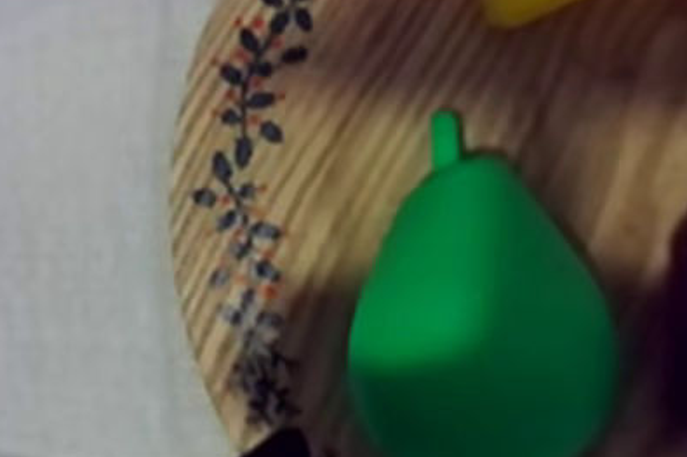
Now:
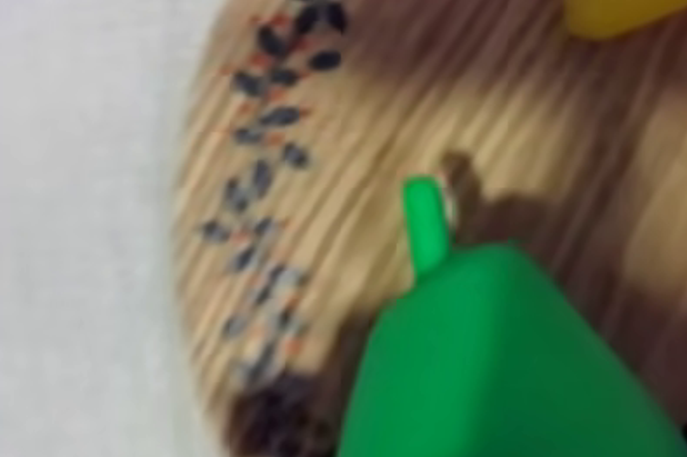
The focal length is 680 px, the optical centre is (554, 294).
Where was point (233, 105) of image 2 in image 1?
[221, 91]
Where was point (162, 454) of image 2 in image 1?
[152, 404]
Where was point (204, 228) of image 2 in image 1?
[195, 195]
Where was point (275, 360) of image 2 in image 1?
[255, 303]
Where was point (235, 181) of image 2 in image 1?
[221, 154]
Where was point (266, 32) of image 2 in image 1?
[247, 33]
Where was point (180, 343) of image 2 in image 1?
[170, 299]
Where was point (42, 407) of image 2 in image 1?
[42, 372]
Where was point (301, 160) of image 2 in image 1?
[276, 136]
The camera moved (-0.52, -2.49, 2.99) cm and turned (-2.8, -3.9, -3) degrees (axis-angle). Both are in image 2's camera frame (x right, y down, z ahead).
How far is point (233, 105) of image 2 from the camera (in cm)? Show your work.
In image 1: (221, 91)
Lens distortion: too large to triangulate
Depth ≈ 13.4 cm
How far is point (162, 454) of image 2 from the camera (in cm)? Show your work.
In image 1: (152, 404)
Lens distortion: too large to triangulate
Depth ≈ 15.8 cm
